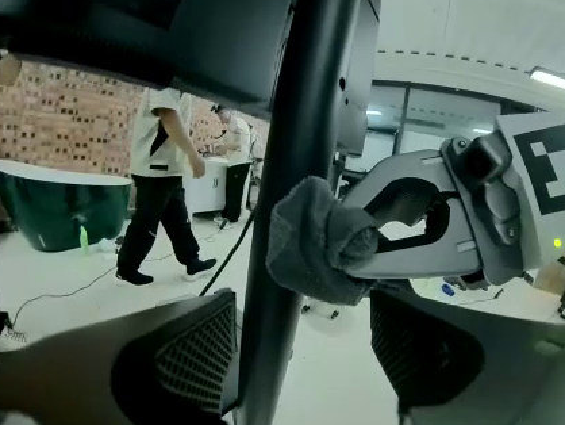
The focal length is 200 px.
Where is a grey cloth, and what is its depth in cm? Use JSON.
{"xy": [319, 237], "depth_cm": 11.0}
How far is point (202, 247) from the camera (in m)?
1.939
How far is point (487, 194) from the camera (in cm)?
10.3
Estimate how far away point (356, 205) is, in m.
0.138
